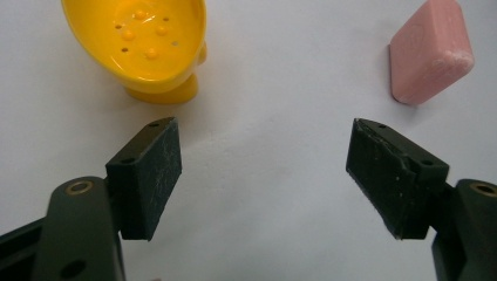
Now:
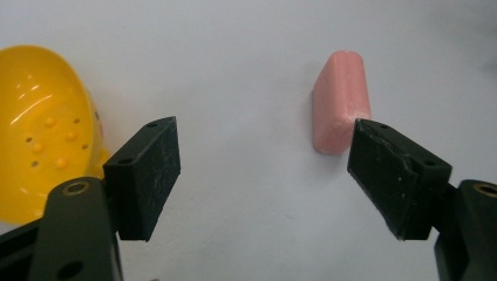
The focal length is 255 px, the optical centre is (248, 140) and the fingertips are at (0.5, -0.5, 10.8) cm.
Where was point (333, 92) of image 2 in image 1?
[431, 32]
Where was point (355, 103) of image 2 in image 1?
[458, 43]
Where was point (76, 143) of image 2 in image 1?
[166, 38]
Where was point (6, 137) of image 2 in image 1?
[96, 20]
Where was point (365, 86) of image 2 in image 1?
[465, 31]
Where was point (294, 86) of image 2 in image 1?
[371, 37]
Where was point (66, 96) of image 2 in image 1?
out of view
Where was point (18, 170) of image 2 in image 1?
[108, 51]
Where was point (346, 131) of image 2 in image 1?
[445, 70]
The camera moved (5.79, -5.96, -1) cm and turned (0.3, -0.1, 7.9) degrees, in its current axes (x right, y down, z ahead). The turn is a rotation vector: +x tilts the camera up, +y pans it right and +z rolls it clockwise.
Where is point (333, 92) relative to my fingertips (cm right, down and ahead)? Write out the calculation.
In image 1: (431, 32)
Lens distortion: small
Corrected for the turn = (431, 32) rotated by (-0.3, 0.1, -7.9) degrees = (415, 9)
Disparity in y = 9 - 92 = -83 px
Pixels from centre = 9 - 140 = -131 px
Depth = (focal length · move down - pixels from centre · move ahead) / disparity = (255 · (-5.96) - (-131) · (-1)) / (-83) = (-1519.8 - 131) / (-83) = -1650.8 / (-83) = 19.9 cm
Right of the camera = (x - centre x) · depth / focal length = (333 - 248) · 19.9 / 255 = 6.6 cm
Down from the camera = (y - centre y) · depth / focal length = (92 - 140) · 19.9 / 255 = -3.7 cm
Offset = (right, down, depth) - fingertips = (6.6, -3.7, 19.9) - (0.5, -0.5, 10.8) = (6.1, -3.2, 9.1) cm
Between the fingers? no
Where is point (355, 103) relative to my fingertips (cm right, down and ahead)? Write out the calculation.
In image 1: (458, 43)
Lens distortion: small
Corrected for the turn = (458, 43) rotated by (-0.3, 0.1, -7.9) degrees = (443, 16)
Disparity in x = 443 - 355 = 88 px
Pixels from centre = 443 - 248 = 195 px
Depth = (focal length · move right - pixels from centre · move ahead) / disparity = (255 · 5.79 - 195 · (-1)) / 88 = (1476.45 - (-195)) / 88 = 1671.45 / 88 = 19.0 cm
Right of the camera = (x - centre x) · depth / focal length = (355 - 248) · 19.0 / 255 = 8.0 cm
Down from the camera = (y - centre y) · depth / focal length = (103 - 140) · 19.0 / 255 = -2.8 cm
Offset = (right, down, depth) - fingertips = (8.0, -2.8, 19.0) - (0.5, -0.5, 10.8) = (7.5, -2.3, 8.2) cm
Between the fingers? no
